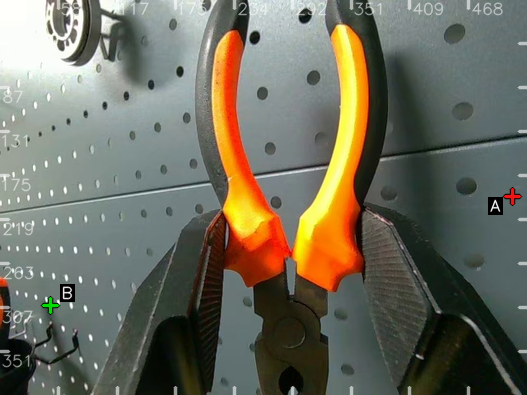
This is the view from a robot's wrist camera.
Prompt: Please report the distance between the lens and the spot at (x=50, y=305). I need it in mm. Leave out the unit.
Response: 296

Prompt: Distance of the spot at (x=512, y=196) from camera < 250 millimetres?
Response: Yes.

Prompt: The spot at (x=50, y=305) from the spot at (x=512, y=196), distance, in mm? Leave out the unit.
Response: 350

